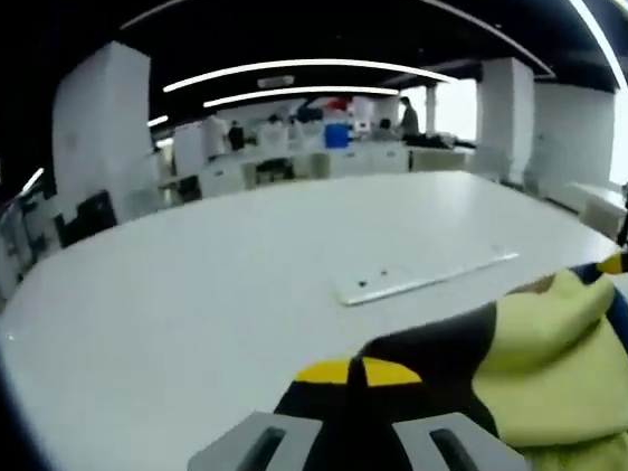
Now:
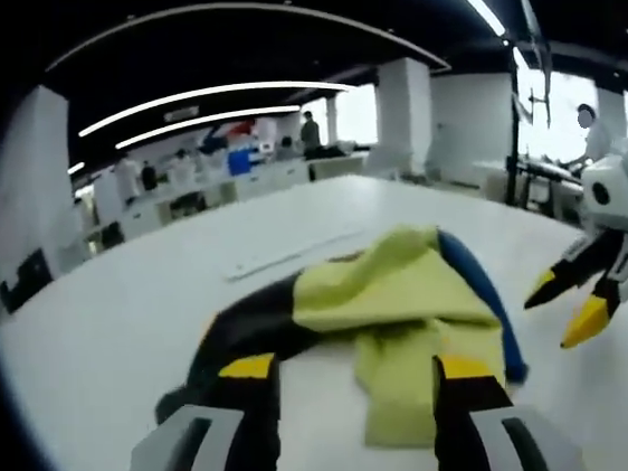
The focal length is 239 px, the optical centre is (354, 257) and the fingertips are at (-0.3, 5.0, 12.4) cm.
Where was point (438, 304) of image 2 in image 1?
[624, 412]
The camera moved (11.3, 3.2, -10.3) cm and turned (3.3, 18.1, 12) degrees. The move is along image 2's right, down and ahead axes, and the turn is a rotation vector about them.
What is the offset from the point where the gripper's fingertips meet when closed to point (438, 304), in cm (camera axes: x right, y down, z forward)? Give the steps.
Same point in image 1: (624, 412)
Lens distortion: too large to triangulate
Depth by eye: about 20.8 cm
Right of the camera: about 7.8 cm
Down from the camera: about 4.3 cm
From the fingertips = (right, down, depth) - fingertips = (7.8, 4.3, 20.8) - (-0.3, 5.0, 12.4) = (8.1, -0.7, 8.4) cm
If I closed now, would that point be between the fingertips? no
